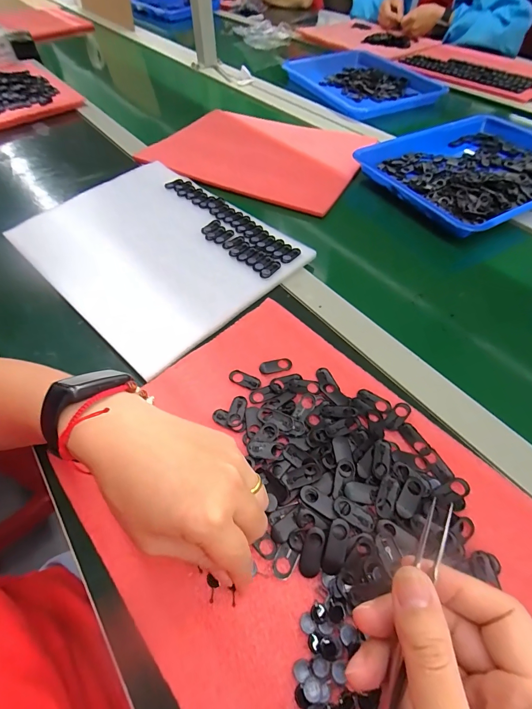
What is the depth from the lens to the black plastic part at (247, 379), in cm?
33.0
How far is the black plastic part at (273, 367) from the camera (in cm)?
33.7
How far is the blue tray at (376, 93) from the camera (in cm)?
83.9
